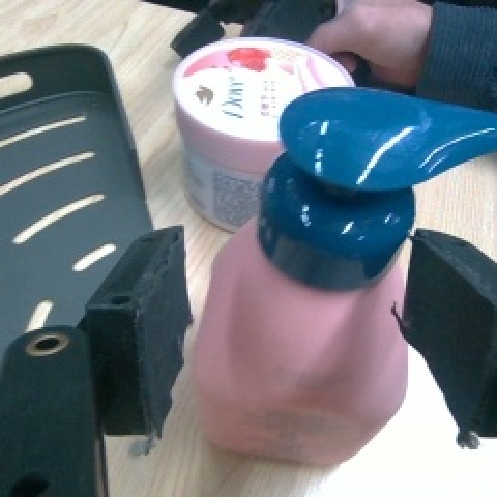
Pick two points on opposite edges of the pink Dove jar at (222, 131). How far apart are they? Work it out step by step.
True span ≈ 10.1 cm
Opposite edges: (185, 181), (290, 42)
Span in pixels = sqrt((290 - 185)^2 + (181 - 42)^2) = 174 px
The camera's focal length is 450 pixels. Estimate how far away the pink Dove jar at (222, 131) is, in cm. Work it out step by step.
Depth = focal length * true span / span in pixels = 450 * 10.1 / 174 = 26.1 cm
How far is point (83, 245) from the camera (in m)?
0.25
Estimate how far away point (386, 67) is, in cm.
32.6
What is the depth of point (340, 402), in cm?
13.5
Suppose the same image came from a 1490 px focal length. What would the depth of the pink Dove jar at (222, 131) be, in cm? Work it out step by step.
Depth = focal length * true span / span in pixels = 1490 * 10.1 / 174 = 86.5 cm
